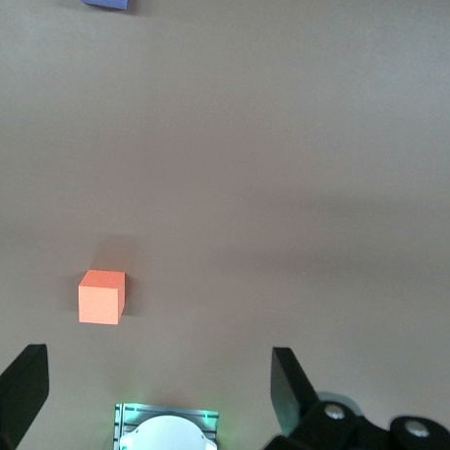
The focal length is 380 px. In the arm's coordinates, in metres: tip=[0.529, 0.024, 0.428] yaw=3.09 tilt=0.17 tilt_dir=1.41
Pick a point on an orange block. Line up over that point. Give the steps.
Orange block: pixel (101, 288)
Spot straight below the gripper: (183, 175)
Gap right in the image ≈ -0.126 m
Gap up in the image ≈ -0.164 m
Image right, in the arm's axes = (cos(yaw), sin(yaw)) = (cos(3.09), sin(3.09)) = (-0.999, 0.052)
Image up, in the arm's axes = (-sin(yaw), cos(yaw)) = (-0.052, -0.999)
Move = gap right * image right + gap up * image up = -0.126 * (-0.999, 0.052) + (-0.164) * (-0.052, -0.999) = (0.134, 0.157) m
Goal = tip + move = (0.529, 0.024) + (0.134, 0.157) = (0.663, 0.181) m
Length of the move = sqrt(0.134^2 + 0.157^2) = 0.206 m
Lined up before moving (within 0.02 m)? 0.206 >= 0.02, so no
